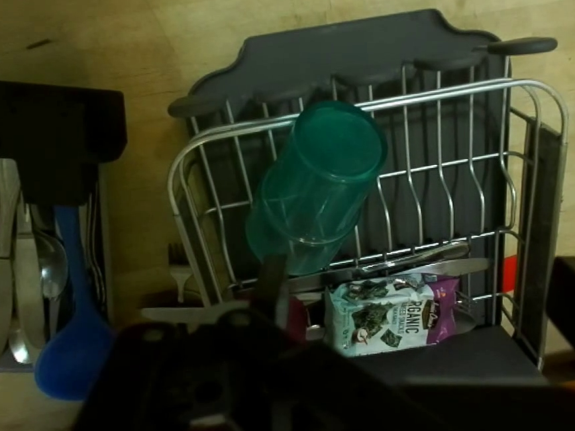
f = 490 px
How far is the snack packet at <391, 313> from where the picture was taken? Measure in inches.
about 19.0 inches
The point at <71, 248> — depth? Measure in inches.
about 18.0 inches
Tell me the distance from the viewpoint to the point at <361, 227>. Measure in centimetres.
about 49.0 centimetres
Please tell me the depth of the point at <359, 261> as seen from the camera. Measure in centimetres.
about 50.5 centimetres
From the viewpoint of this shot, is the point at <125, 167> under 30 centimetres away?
no
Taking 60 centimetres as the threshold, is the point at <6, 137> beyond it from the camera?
no
